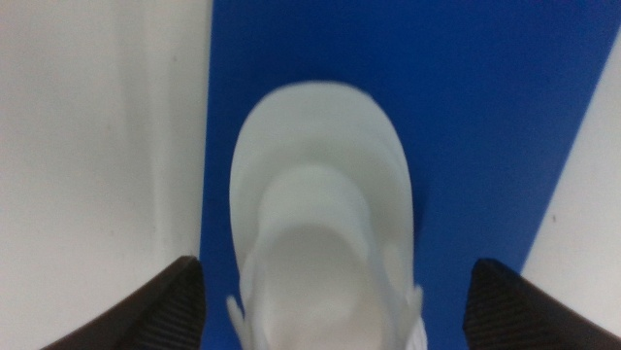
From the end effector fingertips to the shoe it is 2.1 cm.
